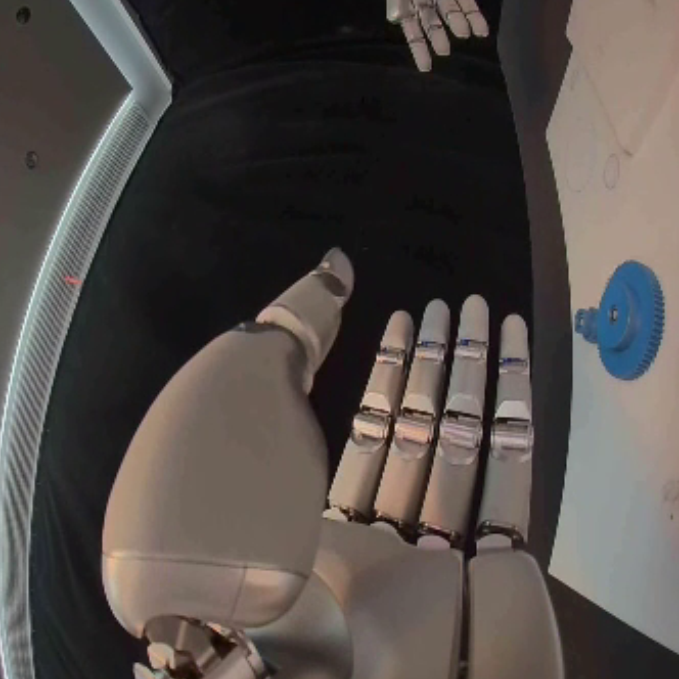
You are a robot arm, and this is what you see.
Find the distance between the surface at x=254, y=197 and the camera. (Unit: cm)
approx. 77 cm

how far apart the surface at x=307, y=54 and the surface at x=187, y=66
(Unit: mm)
approx. 626 mm

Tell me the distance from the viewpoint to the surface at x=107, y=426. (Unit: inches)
approx. 29 in

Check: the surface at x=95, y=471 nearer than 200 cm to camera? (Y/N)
Y

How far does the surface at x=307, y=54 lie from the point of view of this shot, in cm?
approx. 86 cm

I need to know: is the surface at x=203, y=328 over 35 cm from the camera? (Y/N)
Y

